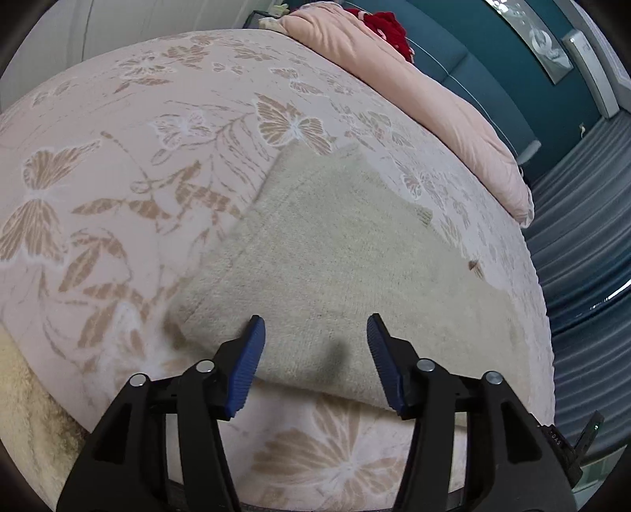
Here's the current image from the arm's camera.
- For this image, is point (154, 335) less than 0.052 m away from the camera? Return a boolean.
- False
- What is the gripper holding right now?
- Nothing, it's empty.
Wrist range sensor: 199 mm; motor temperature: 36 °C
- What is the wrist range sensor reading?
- The wrist range sensor reads 199 mm.
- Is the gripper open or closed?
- The gripper is open.
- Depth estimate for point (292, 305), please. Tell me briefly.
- Roughly 0.14 m from the viewpoint.
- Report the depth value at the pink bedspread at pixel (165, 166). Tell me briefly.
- Around 0.17 m.
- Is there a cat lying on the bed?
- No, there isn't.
